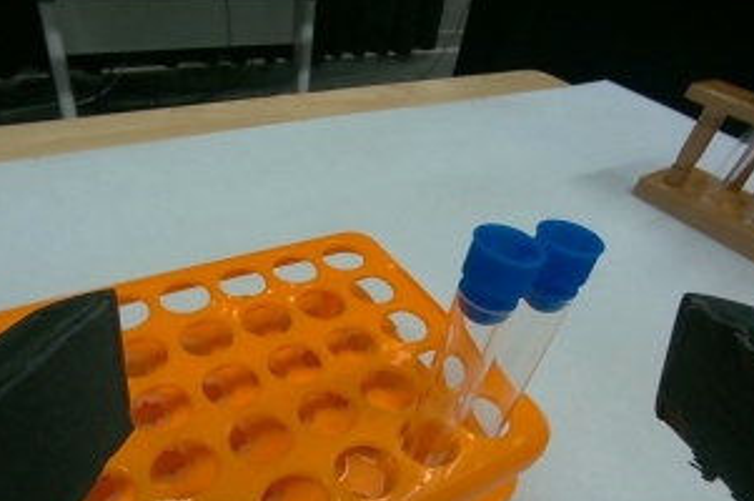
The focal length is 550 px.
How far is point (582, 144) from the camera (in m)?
0.48
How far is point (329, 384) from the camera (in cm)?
17.8
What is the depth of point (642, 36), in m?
1.09
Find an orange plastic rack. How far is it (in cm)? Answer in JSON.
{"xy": [261, 492], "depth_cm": 14.7}
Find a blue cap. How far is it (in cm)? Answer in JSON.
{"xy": [574, 246], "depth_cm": 13.0}
